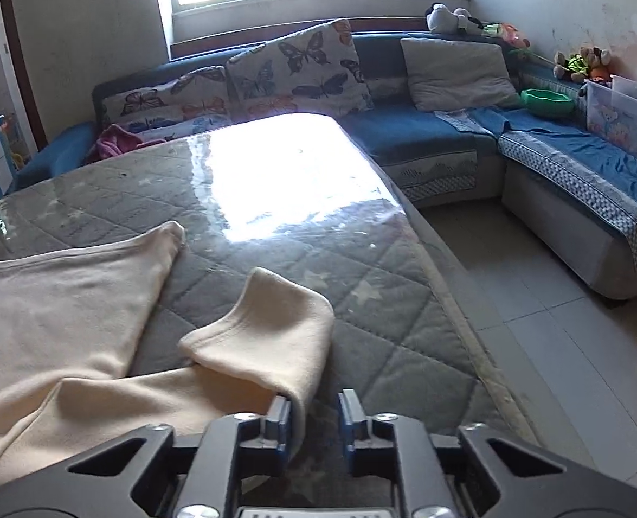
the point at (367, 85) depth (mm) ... 1904
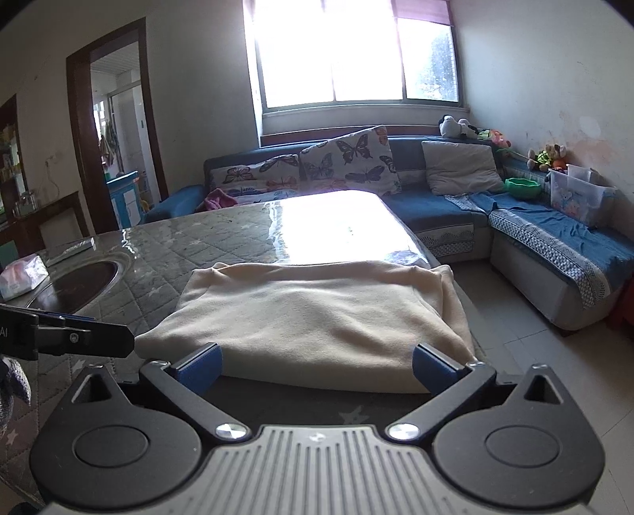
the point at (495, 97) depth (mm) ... 1896
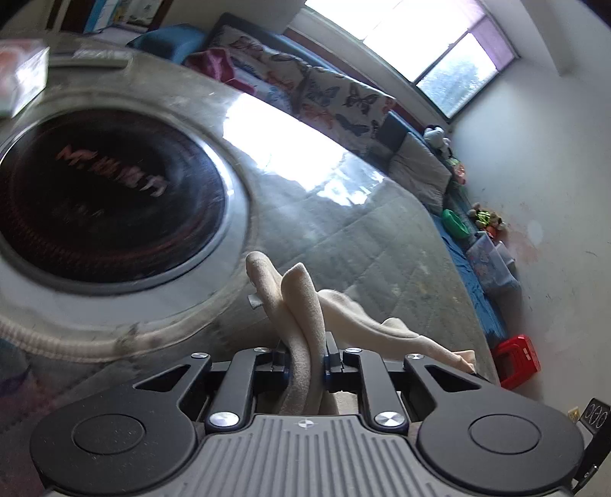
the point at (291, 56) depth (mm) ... 1327
